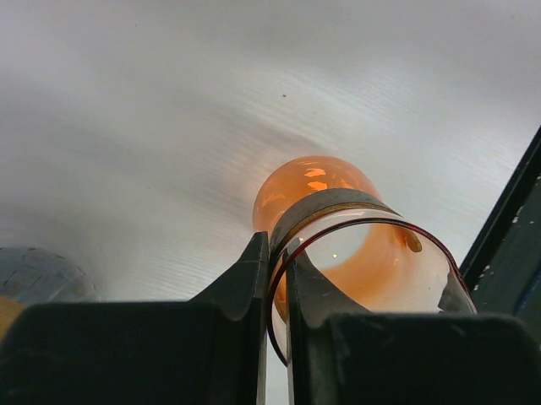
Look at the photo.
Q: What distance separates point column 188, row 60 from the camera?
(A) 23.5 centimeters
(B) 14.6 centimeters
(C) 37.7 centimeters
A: A
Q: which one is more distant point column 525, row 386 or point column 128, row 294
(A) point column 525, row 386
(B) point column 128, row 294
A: B
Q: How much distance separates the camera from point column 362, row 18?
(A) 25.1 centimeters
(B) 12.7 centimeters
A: A
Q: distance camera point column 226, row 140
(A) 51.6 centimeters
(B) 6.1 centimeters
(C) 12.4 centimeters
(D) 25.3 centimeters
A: D
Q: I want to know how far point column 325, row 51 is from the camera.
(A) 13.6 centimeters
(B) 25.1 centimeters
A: B
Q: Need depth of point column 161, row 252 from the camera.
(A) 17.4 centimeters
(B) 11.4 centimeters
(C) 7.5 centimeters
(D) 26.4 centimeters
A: D
